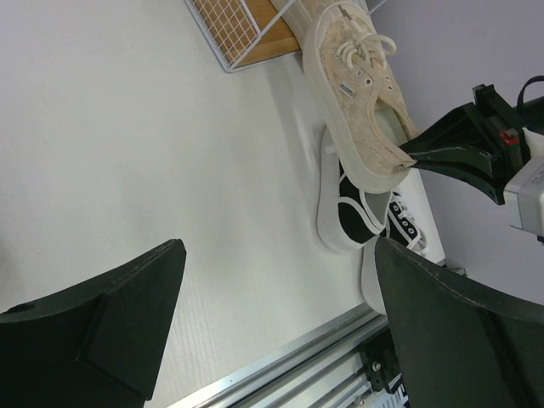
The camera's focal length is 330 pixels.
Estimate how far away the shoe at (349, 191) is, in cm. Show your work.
Physical size ≈ 10.2 cm
Edges: (320, 190), (391, 194)
Size in pixels = √((391 − 320)² + (194 − 190)²) = 71 px
Depth = focal length × physical size ÷ size in pixels = 330 × 10.2 ÷ 71 = 47.4 cm
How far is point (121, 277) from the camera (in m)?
0.098
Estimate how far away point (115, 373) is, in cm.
8.8
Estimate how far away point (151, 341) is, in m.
0.113
